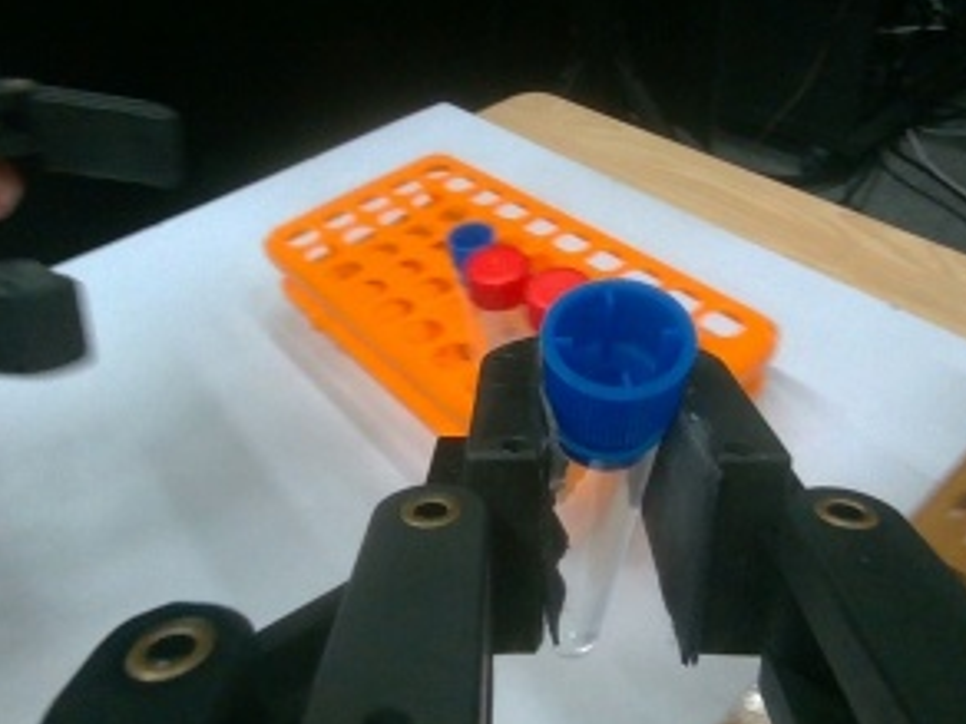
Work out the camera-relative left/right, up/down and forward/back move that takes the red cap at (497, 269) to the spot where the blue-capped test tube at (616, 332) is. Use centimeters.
Right 1.9 cm; down 2.5 cm; back 13.3 cm
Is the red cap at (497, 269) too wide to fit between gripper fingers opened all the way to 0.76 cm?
Yep
